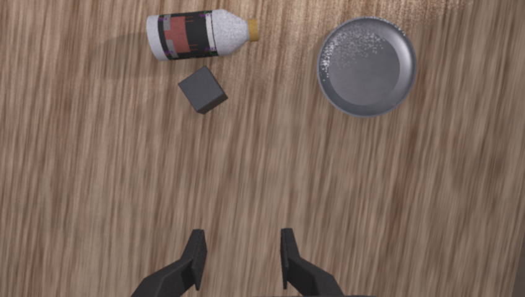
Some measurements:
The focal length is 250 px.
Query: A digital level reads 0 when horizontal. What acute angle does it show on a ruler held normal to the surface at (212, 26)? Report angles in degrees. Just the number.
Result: 87
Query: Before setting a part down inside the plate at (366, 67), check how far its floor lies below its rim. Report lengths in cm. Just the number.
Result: 1.0
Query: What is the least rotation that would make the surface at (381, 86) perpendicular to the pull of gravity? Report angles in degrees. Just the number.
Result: 0
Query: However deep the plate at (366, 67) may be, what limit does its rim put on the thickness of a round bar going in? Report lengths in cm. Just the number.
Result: 14.8
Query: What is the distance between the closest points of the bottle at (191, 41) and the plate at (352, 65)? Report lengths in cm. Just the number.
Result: 9.3
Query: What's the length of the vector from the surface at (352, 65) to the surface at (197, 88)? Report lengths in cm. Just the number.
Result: 24.2
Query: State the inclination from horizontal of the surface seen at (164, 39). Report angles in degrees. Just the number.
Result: 25
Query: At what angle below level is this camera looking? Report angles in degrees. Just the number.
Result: 87
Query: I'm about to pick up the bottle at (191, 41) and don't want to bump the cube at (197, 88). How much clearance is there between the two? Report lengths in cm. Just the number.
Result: 1.7
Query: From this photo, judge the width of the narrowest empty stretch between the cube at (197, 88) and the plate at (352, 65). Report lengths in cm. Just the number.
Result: 14.2
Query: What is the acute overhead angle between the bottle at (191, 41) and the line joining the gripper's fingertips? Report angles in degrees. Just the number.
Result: 5
